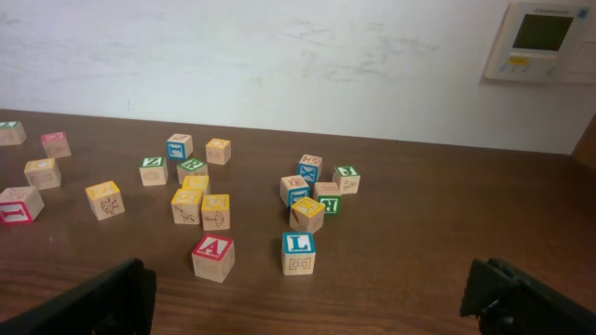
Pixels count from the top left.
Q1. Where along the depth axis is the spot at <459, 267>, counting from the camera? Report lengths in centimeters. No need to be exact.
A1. The camera is 33 cm from the spot at <459, 267>.

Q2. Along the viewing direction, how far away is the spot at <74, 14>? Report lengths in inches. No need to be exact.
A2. About 21 in from the camera.

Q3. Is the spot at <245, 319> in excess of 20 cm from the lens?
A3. Yep.

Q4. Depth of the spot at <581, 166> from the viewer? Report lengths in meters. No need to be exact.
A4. That's 0.61 m.

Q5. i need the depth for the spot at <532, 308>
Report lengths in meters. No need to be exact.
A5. The depth is 0.06 m.

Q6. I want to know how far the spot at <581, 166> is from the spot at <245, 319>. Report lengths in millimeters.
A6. Around 724 mm, point to point.

